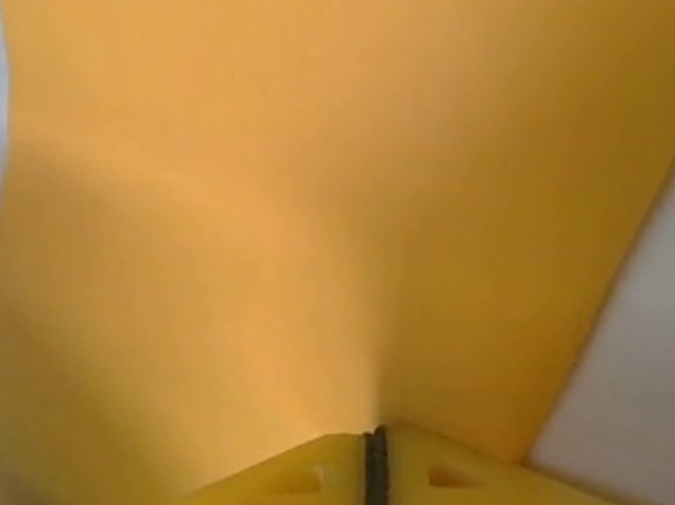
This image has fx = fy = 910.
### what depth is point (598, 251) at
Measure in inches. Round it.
~3 in

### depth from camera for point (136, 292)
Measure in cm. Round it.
~13 cm

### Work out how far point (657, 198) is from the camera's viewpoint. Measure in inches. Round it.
~3 in

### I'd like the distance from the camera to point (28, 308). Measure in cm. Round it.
~15 cm

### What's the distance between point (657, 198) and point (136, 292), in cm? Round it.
~8 cm

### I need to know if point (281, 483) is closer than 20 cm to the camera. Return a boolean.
true

